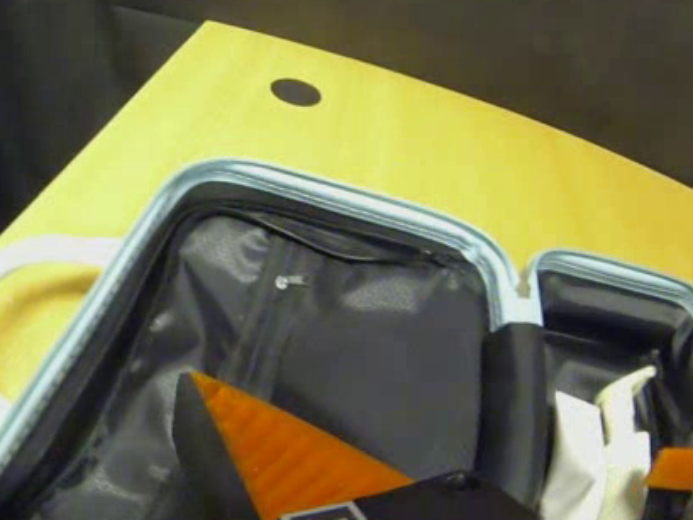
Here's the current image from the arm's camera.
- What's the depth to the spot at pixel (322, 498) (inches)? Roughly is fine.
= 4
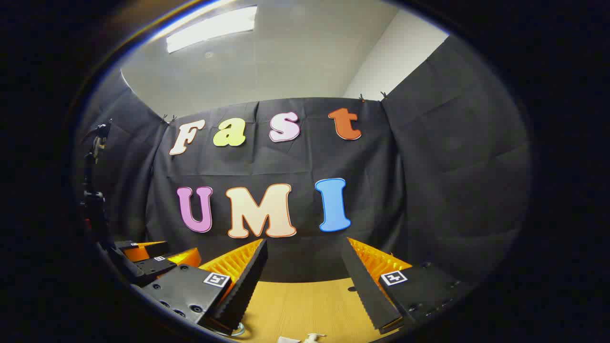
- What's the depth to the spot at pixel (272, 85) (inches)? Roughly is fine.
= 86
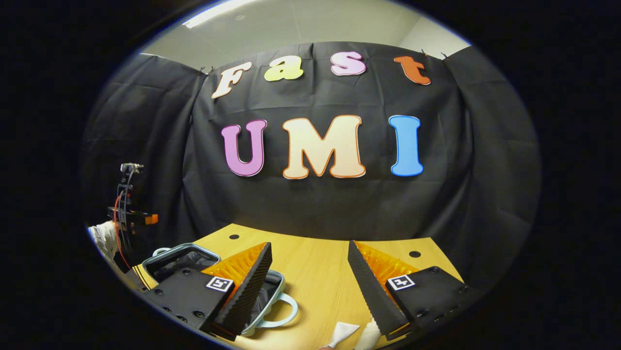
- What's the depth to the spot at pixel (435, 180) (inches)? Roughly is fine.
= 23
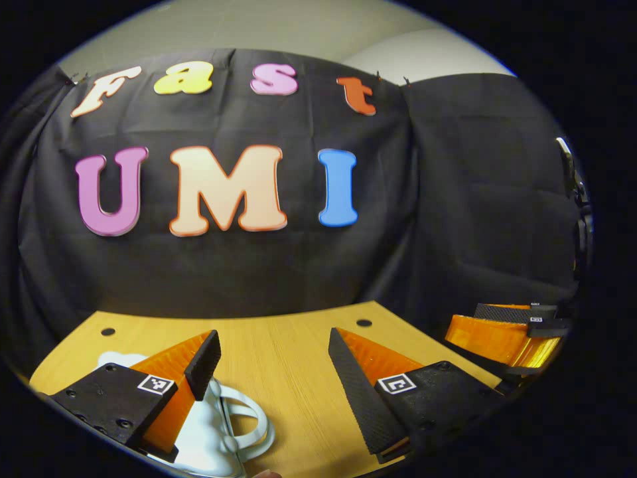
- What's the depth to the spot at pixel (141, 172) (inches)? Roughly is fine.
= 16
